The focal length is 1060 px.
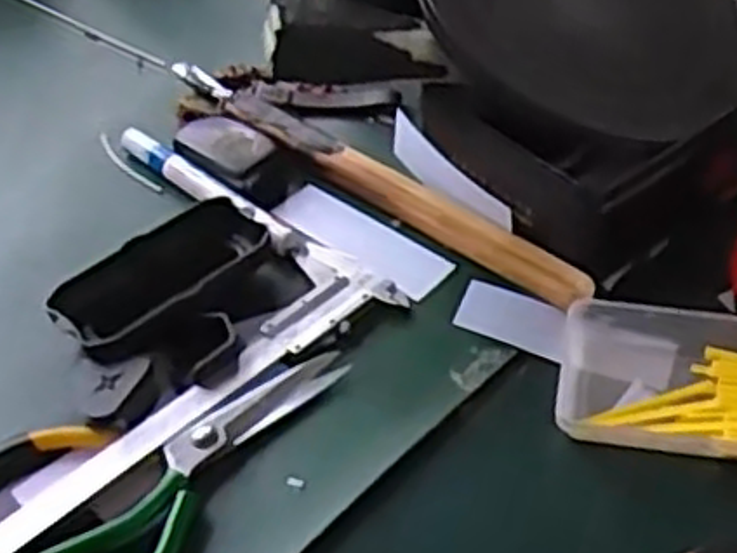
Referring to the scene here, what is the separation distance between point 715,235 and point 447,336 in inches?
7.19

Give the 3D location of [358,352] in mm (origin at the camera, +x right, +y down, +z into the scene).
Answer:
(-3, 38, 536)

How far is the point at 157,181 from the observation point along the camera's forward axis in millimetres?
655

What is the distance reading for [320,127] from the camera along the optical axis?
0.66m

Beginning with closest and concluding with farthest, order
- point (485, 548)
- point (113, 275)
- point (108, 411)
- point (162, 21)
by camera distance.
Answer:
point (485, 548) < point (108, 411) < point (113, 275) < point (162, 21)

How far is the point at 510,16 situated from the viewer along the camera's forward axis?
1.884 ft

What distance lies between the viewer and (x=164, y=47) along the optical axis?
0.99 meters

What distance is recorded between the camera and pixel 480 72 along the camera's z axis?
55.1 cm

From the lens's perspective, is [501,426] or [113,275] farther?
[113,275]

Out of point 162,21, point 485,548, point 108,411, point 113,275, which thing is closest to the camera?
point 485,548

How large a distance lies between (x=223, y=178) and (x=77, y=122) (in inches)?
6.03

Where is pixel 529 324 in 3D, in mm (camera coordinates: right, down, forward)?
(84, 25, 537)

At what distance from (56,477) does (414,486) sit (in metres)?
0.16

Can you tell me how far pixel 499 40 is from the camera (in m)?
0.56

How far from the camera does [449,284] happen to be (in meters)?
0.56

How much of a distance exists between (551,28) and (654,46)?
0.06 m

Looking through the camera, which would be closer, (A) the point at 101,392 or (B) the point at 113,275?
(A) the point at 101,392

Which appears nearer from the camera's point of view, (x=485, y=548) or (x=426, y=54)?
(x=485, y=548)

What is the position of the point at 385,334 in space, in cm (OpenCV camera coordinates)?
(1.0, 3.0, 54.2)

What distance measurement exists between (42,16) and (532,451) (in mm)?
508

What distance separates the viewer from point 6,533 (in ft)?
1.55

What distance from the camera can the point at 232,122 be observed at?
0.67 meters
